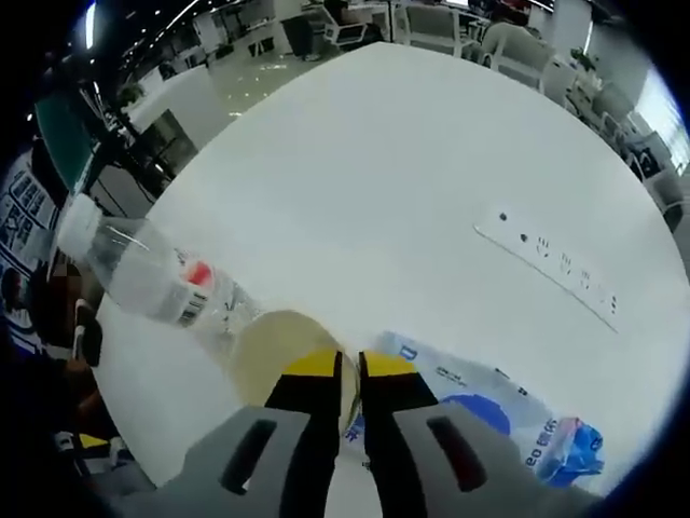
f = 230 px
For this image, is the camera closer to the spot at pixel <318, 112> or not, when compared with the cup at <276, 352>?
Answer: No.
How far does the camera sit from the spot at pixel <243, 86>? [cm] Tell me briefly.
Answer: The range from the camera to the spot at pixel <243, 86> is 220.0 cm.
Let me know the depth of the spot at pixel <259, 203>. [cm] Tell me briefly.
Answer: The distance between the lens and the spot at pixel <259, 203> is 25.1 cm.
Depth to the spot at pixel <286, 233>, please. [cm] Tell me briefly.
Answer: The spot at pixel <286, 233> has a depth from the camera of 22.9 cm.
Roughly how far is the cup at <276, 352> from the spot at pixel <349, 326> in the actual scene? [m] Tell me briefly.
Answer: The estimated distance from the spot at pixel <349, 326> to the cup at <276, 352> is 0.089 m.
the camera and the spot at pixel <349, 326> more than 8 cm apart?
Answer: Yes.
